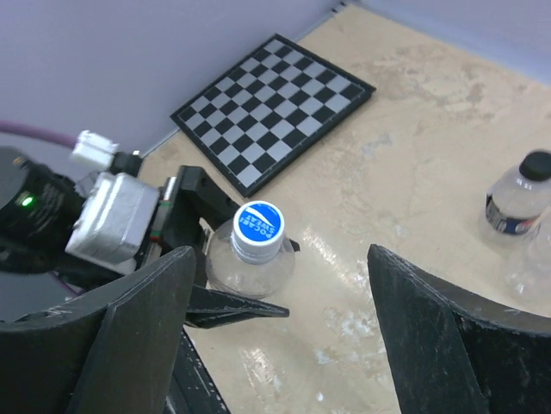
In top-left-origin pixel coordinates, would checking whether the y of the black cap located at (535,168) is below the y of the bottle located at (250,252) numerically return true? Yes
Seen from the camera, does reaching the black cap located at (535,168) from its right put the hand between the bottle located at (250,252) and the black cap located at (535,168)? No
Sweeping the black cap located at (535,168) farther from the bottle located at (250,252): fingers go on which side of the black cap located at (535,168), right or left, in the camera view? Left
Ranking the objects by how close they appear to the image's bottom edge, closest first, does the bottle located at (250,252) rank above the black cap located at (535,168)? Yes
